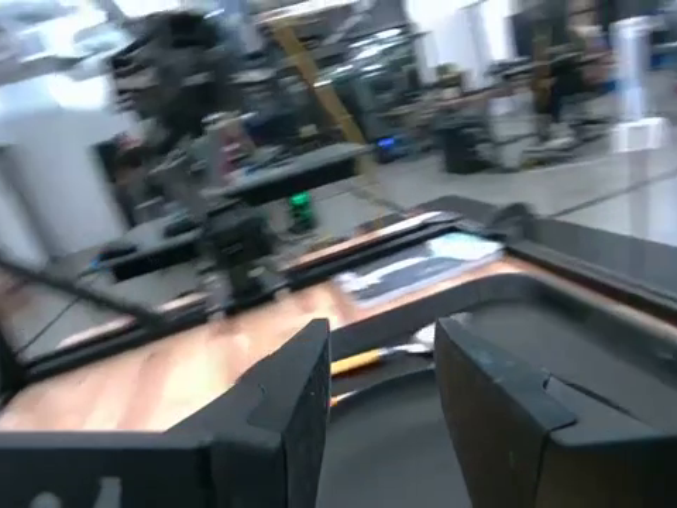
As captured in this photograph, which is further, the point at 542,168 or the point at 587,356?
the point at 542,168

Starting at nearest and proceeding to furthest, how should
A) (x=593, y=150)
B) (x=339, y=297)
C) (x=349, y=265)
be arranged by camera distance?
(x=339, y=297) → (x=349, y=265) → (x=593, y=150)

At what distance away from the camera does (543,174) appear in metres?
4.081

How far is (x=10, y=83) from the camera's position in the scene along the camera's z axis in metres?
4.224

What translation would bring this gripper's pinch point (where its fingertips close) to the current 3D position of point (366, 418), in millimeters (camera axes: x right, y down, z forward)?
(11, 121, 276)

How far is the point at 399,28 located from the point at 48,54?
337.4cm

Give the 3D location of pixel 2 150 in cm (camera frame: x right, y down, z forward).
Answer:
(-316.7, -97.5, 431.6)

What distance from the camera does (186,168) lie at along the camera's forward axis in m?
0.616

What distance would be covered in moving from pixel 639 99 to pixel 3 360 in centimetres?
471.8

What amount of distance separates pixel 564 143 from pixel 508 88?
0.764m

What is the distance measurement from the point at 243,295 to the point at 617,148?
4.415 metres

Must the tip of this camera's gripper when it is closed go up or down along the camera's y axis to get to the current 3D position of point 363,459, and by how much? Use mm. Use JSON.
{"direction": "down", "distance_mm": 139}

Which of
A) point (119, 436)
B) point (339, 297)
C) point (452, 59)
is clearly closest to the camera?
point (119, 436)

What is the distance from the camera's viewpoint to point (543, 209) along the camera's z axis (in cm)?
320.2

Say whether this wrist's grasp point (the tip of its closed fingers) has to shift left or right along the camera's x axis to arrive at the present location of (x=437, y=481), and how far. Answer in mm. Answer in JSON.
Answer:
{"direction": "right", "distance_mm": 56}

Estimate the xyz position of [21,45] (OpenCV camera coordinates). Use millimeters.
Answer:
(-2871, -1887, 4158)

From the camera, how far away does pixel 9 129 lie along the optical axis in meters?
4.305

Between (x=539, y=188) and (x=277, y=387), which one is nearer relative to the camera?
(x=277, y=387)

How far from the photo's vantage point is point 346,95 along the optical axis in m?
4.698

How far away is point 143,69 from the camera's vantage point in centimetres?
50.0

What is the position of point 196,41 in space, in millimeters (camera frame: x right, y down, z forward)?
(-163, -244, 525)

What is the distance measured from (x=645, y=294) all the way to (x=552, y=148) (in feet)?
14.400

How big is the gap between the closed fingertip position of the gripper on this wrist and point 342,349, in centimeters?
41.3

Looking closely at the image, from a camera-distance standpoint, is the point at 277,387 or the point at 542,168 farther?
the point at 542,168

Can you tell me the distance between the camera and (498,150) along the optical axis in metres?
4.521

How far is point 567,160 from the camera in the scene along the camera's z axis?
13.836 ft

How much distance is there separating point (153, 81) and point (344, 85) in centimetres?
445.4
